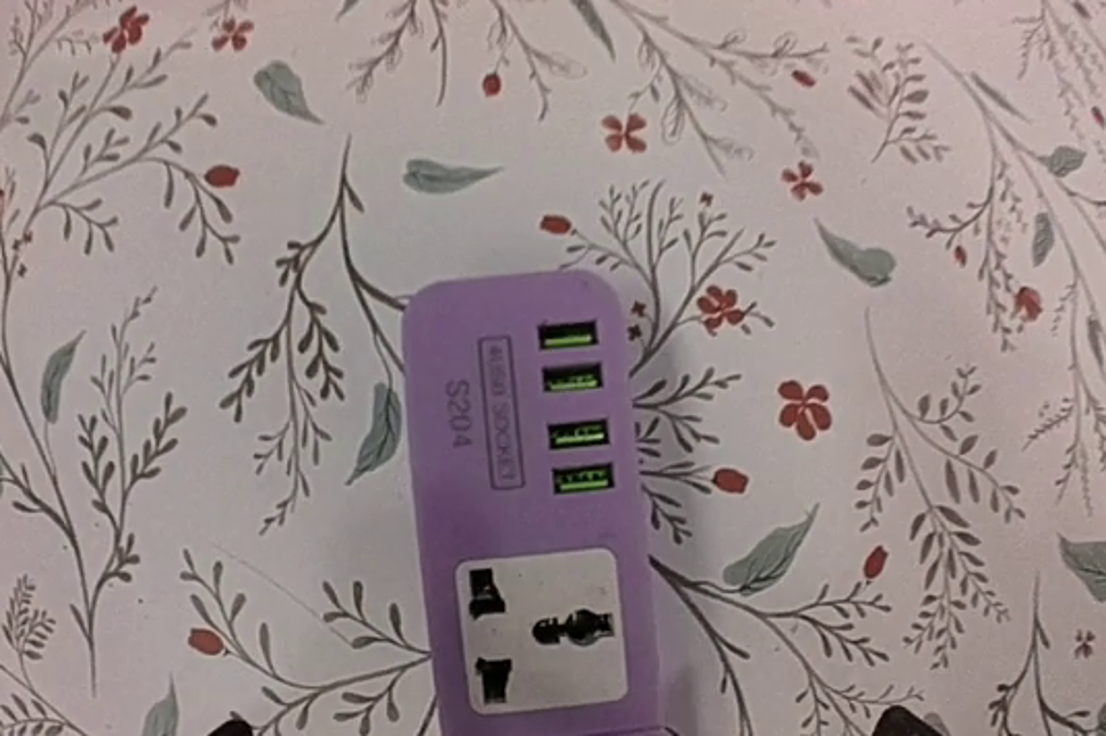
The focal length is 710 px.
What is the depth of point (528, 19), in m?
0.198
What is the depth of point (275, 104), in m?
0.190
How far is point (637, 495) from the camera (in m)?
0.149
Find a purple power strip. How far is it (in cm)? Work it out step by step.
Position in the image: (517, 362)
Endpoints: (427, 604), (649, 582)
Size in pixels = sqrt((649 - 427)^2 + (604 - 582)^2) = 223 px
Actual size: about 4.7 cm
Distance = focal length * actual size / size in pixels = 710 * 4.7 / 223 = 15.0 cm
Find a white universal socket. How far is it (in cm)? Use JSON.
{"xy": [544, 586], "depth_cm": 14.5}
